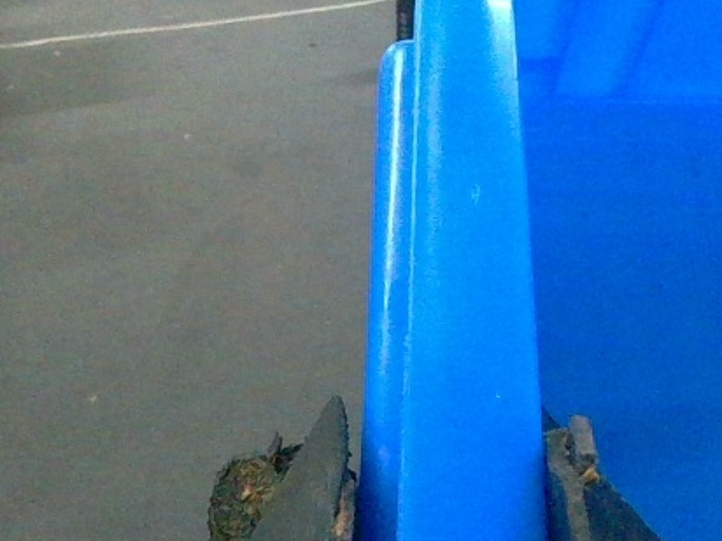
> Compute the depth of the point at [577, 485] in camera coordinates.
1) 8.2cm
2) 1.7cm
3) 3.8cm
1)
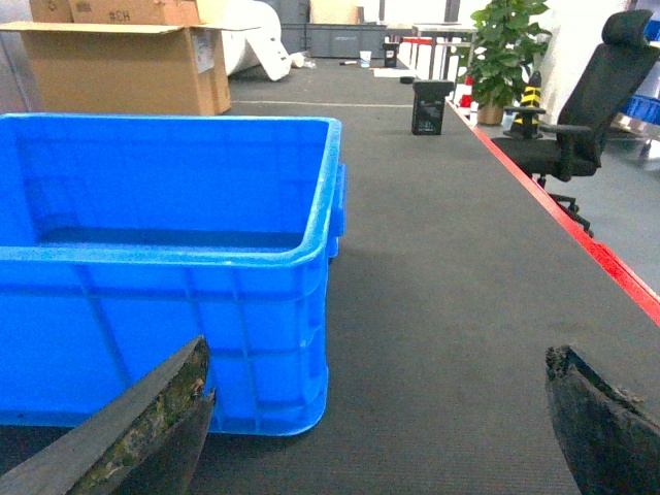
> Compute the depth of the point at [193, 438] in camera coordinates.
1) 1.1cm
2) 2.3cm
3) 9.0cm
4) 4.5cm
3)
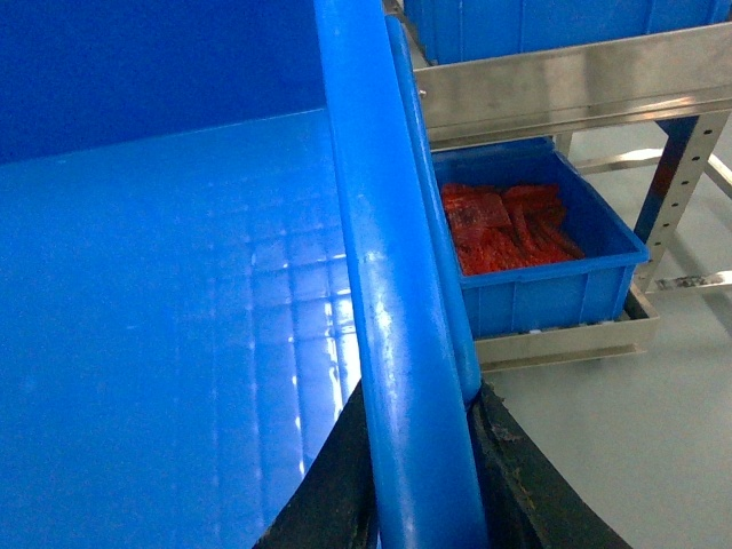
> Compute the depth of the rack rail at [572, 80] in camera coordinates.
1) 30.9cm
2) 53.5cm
2)
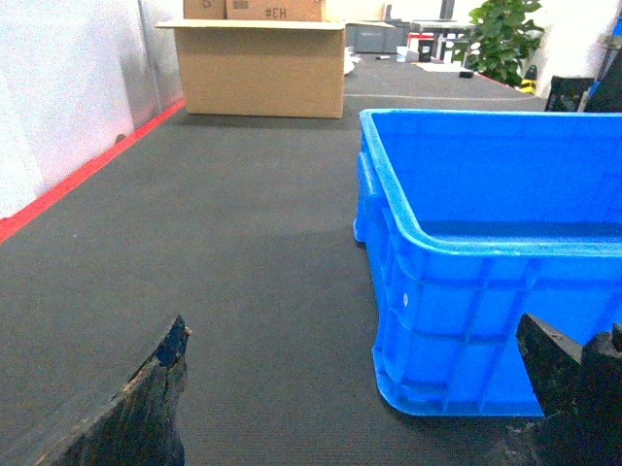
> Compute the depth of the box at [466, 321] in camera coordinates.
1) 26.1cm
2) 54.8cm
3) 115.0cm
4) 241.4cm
1)
